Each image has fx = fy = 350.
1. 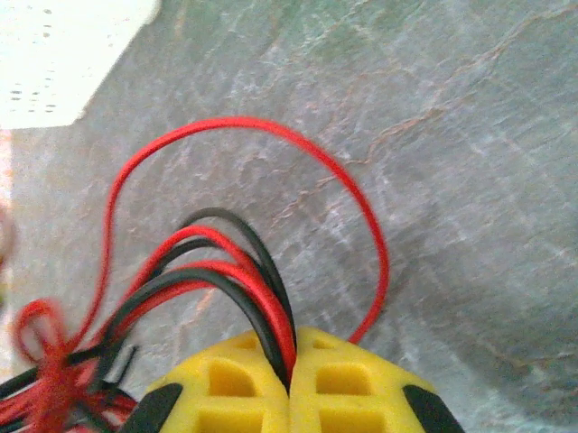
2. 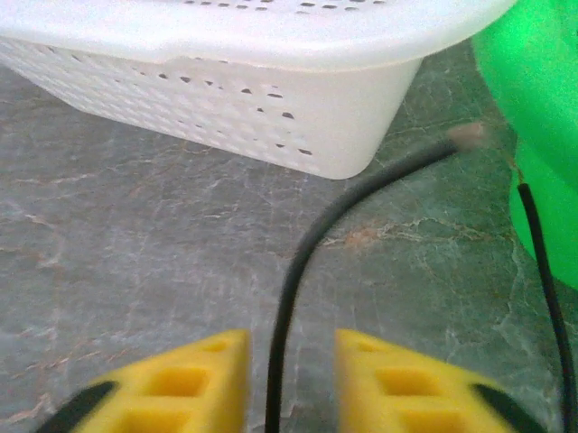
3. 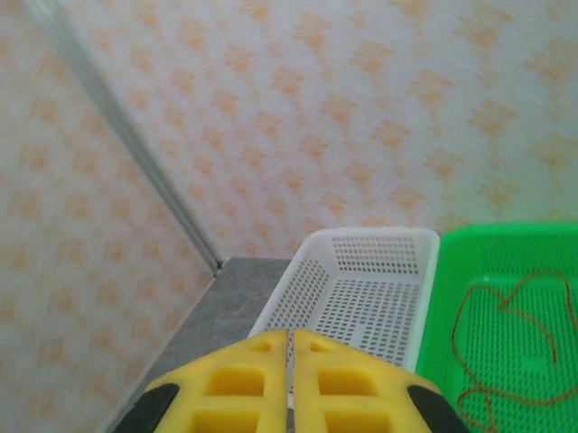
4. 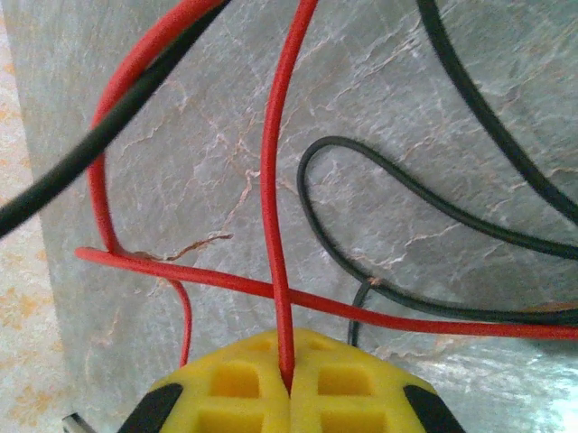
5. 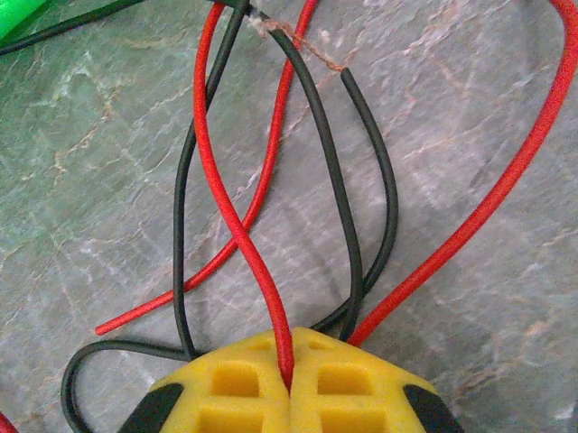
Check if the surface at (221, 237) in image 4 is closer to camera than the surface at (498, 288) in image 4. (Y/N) N.
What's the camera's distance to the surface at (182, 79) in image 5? Looking through the camera, the surface at (182, 79) in image 5 is about 126 millimeters away.
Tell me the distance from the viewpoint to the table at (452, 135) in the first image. The depth of the table at (452, 135) in the first image is 111 millimeters.
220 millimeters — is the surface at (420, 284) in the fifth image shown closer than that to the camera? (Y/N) Y.
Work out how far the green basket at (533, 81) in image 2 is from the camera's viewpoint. The camera sees the green basket at (533, 81) in image 2 at a depth of 61 millimeters.
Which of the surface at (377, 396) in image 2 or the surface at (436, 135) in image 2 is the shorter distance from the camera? Comparing how far the surface at (377, 396) in image 2 and the surface at (436, 135) in image 2 are from the camera, the nearer is the surface at (377, 396) in image 2.
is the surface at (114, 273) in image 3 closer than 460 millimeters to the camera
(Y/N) N.
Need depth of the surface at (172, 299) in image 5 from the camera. Looking through the camera, the surface at (172, 299) in image 5 is about 119 millimeters away.
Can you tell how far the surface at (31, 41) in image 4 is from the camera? From where the picture was taken, the surface at (31, 41) in image 4 is about 390 millimeters away.
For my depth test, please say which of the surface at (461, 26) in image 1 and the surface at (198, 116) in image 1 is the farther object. Depth comparison of the surface at (461, 26) in image 1 and the surface at (198, 116) in image 1: the farther is the surface at (198, 116) in image 1.
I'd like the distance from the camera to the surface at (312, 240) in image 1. The depth at the surface at (312, 240) in image 1 is 147 millimeters.
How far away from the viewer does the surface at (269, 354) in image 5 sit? The camera sees the surface at (269, 354) in image 5 at a depth of 76 millimeters.
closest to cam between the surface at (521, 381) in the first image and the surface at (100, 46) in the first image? Measured from the camera, the closer of the surface at (521, 381) in the first image and the surface at (100, 46) in the first image is the surface at (521, 381) in the first image.
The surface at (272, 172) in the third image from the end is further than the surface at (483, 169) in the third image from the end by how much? Seen from the camera, the surface at (272, 172) in the third image from the end lies further off than the surface at (483, 169) in the third image from the end by about 190 millimeters.
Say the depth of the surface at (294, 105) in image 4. The distance from the camera to the surface at (294, 105) in image 4 comes out to 140 millimeters.
